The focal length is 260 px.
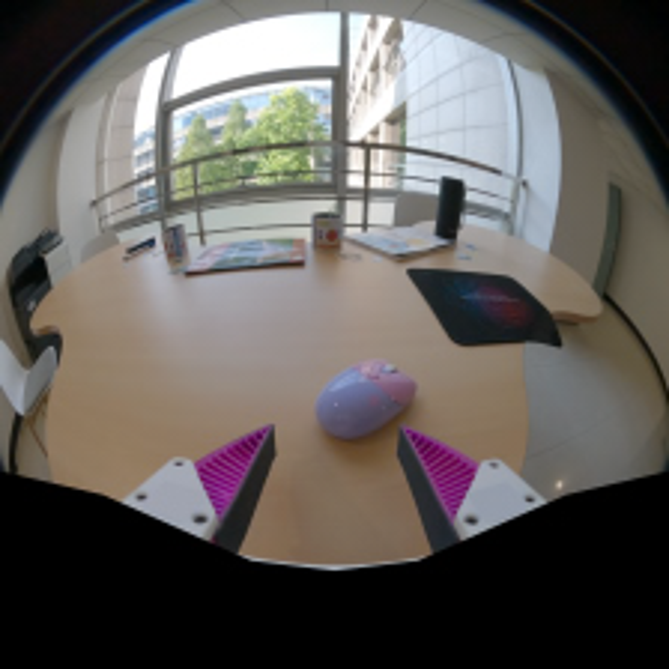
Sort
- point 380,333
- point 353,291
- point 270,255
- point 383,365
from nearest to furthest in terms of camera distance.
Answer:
1. point 383,365
2. point 380,333
3. point 353,291
4. point 270,255

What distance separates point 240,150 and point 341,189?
813 mm

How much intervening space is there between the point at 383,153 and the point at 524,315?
1.703 m

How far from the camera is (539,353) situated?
30.5 cm

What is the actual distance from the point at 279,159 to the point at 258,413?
6.251 ft

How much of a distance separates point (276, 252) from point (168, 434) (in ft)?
1.541

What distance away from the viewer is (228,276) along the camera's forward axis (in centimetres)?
48.6

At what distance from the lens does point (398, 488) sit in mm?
175

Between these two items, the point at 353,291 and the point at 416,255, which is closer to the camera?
the point at 353,291

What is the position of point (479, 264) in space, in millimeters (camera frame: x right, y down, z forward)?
(372, -179, 584)

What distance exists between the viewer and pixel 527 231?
158.7 cm

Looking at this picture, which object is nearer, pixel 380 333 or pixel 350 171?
pixel 380 333

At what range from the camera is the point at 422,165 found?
1.647 m

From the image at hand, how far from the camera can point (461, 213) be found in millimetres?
703

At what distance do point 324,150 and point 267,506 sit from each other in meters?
1.976

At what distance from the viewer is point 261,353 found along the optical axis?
0.303 m

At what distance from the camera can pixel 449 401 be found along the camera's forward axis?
246 mm

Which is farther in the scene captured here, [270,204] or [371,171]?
[270,204]

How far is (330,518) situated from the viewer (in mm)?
156

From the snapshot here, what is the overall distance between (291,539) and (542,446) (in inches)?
9.96

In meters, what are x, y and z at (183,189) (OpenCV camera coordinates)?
(-1.248, -1.188, 1.634)

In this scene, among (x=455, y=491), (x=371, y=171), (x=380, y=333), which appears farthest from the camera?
(x=371, y=171)

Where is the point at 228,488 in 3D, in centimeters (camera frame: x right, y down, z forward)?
(-4.3, 6.2, 8.5)
